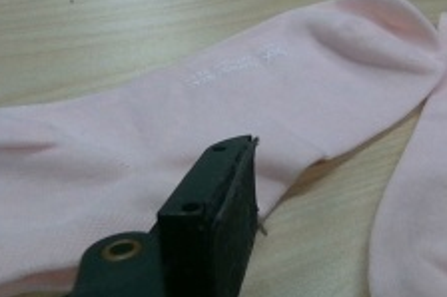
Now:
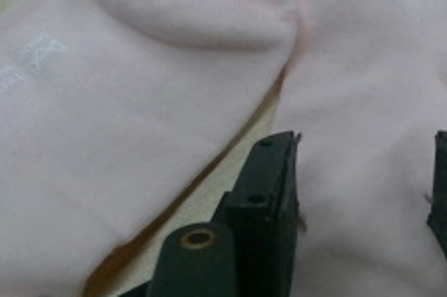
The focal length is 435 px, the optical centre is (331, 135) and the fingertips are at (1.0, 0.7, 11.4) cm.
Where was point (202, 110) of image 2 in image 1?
[377, 101]
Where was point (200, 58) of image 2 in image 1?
[377, 73]
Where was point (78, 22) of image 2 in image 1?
[296, 42]
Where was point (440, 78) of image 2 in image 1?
out of view
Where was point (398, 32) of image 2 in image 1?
out of view
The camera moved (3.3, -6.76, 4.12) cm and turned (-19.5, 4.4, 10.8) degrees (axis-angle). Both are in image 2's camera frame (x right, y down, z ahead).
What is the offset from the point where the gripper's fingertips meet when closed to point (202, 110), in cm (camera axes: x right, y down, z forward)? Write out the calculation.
Same point in image 1: (377, 101)
Lens distortion: small
With the camera's turn undone = (377, 101) rotated by (19.5, -4.4, -10.8) degrees = (323, -63)
Shift in y = -63 - 110 = -173 px
Pixels from centre = -63 - 135 = -198 px
Depth = (focal length * move down - pixels from centre * move ahead) / shift = (435 * (-6.76) - (-198) * 4.12) / (-173) = (-2940.6 - (-815.76)) / (-173) = -2124.84 / (-173) = 12.3 cm
Right of the camera = (x - centre x) * depth / focal length = (202 - 331) * 12.3 / 435 = -3.6 cm
Down from the camera = (y - centre y) * depth / focal length = (110 - 135) * 12.3 / 435 = -0.7 cm
From the fingertips = (right, down, depth) - fingertips = (-3.6, -0.7, 12.3) - (1.0, 0.7, 11.4) = (-4.6, -1.4, 0.9) cm
If I closed now, would that point be between the fingertips? maybe
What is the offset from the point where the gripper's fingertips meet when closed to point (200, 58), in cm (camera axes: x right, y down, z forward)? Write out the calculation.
Same point in image 1: (377, 73)
Lens distortion: small
With the camera's turn undone = (377, 73) rotated by (19.5, -4.4, -10.8) degrees = (318, -97)
Shift in y = -97 - 58 = -155 px
Pixels from centre = -97 - 135 = -232 px
Depth = (focal length * move down - pixels from centre * move ahead) / shift = (435 * (-6.76) - (-232) * 4.12) / (-155) = (-2940.6 - (-955.84)) / (-155) = -1984.76 / (-155) = 12.8 cm
Right of the camera = (x - centre x) * depth / focal length = (200 - 331) * 12.8 / 435 = -3.9 cm
Down from the camera = (y - centre y) * depth / focal length = (58 - 135) * 12.8 / 435 = -2.3 cm
From the fingertips = (right, down, depth) - fingertips = (-3.9, -2.3, 12.8) - (1.0, 0.7, 11.4) = (-4.9, -3.0, 1.4) cm
If I closed now, would that point be between the fingertips? no
